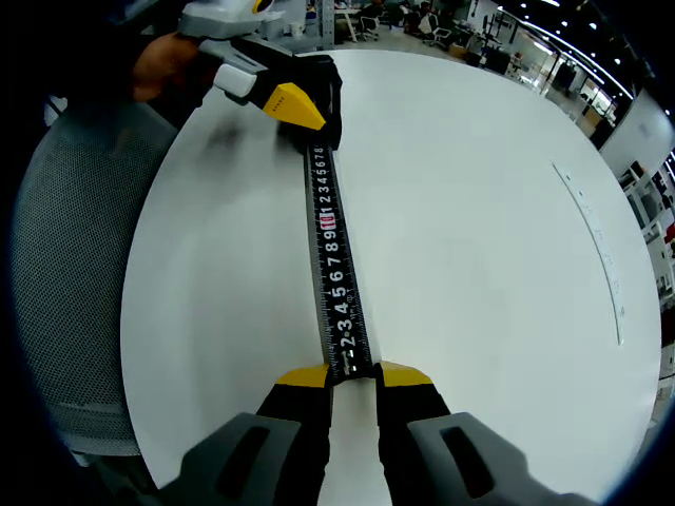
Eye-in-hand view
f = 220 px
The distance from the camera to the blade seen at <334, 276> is 13.1 cm.
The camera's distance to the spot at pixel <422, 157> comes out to 19.4 cm.
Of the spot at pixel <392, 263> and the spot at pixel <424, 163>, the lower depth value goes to the spot at pixel <392, 263>.
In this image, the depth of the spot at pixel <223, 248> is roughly 15.7 cm.
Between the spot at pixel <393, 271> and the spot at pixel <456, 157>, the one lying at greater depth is the spot at pixel <456, 157>.
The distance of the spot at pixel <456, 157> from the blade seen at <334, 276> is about 18.2 cm.
